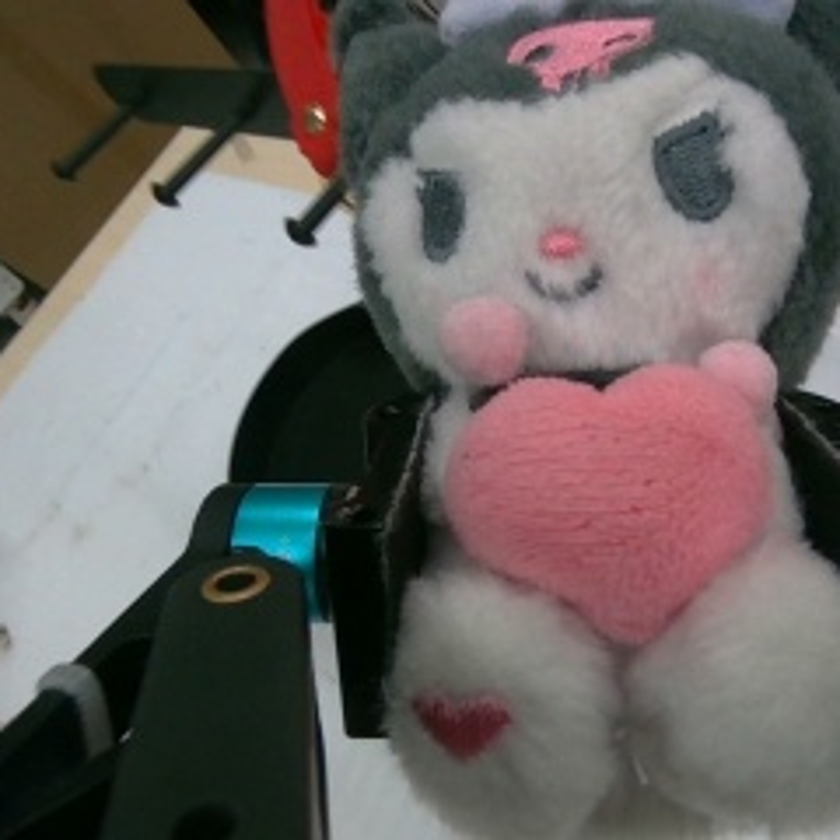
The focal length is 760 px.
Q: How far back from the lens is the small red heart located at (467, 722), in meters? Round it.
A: 0.07 m.
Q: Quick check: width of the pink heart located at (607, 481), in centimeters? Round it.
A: 3 cm.
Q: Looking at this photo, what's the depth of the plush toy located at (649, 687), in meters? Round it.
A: 0.07 m.
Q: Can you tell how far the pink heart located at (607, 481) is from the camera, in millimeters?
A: 71 mm.
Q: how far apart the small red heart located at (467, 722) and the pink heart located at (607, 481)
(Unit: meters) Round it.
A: 0.03 m.
